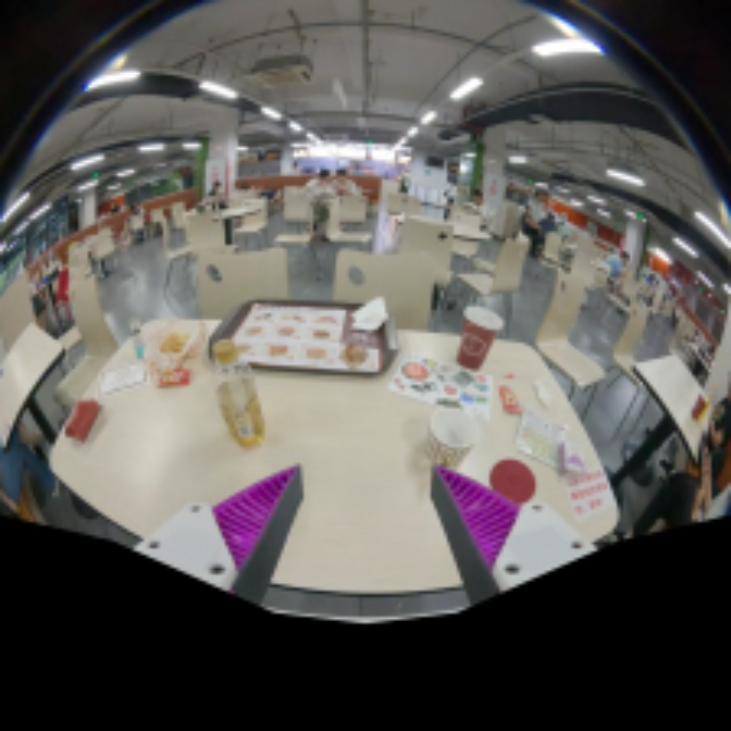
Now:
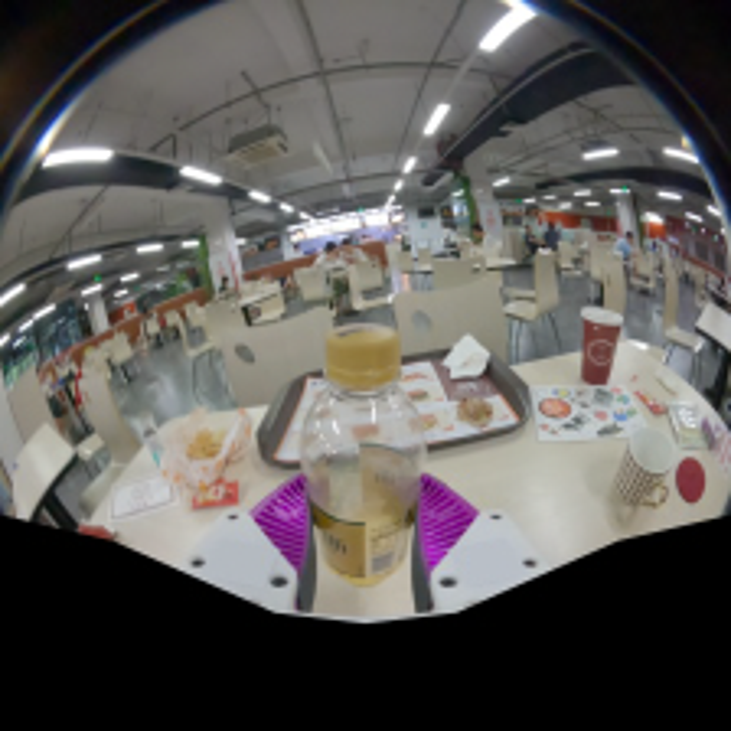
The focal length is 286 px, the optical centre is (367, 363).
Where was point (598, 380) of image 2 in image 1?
[469, 365]
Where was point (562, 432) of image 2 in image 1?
[408, 389]
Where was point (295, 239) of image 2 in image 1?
[296, 156]
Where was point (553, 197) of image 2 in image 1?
[566, 191]
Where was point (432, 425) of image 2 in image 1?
[320, 357]
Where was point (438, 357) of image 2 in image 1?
[352, 309]
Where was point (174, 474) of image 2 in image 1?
[150, 362]
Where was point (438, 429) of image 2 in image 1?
[323, 360]
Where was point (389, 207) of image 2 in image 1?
[399, 147]
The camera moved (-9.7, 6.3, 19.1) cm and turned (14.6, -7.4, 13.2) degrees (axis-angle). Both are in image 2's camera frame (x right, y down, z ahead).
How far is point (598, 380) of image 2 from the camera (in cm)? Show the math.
Same point in image 1: (469, 365)
Lens distortion: too large to triangulate
Depth by eye ≈ 37.9 cm
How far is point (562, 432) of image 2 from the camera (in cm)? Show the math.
Same point in image 1: (408, 389)
Lens distortion: too large to triangulate
Depth by eye ≈ 31.8 cm
